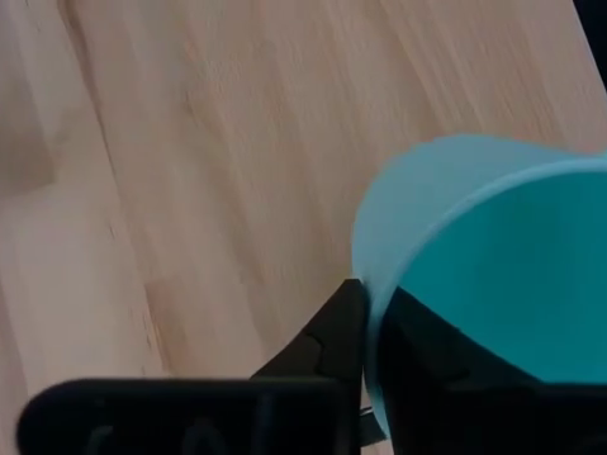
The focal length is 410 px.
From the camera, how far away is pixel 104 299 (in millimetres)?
345

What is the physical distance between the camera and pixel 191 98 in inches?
14.21

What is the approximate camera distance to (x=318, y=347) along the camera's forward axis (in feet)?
0.223

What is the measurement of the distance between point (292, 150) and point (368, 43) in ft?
0.385

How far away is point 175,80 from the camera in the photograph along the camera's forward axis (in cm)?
36.3

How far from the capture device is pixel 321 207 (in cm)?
34.6

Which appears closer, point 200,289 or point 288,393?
point 288,393

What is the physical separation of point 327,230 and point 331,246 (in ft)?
0.046

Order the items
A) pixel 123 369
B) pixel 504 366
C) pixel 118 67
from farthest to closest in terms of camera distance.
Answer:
pixel 118 67 > pixel 123 369 > pixel 504 366

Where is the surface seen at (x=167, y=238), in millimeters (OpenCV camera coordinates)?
(-111, 9, 348)

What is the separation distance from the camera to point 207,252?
0.346 m

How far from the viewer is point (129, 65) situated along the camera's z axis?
0.366 meters

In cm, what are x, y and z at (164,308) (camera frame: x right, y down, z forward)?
(-11.3, 6.6, 34.3)

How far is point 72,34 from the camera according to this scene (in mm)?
372

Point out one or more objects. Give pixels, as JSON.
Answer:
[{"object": "mug", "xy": [560, 285]}]

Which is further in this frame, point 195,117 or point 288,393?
point 195,117

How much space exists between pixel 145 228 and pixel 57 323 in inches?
4.05

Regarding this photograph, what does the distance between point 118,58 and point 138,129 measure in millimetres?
67
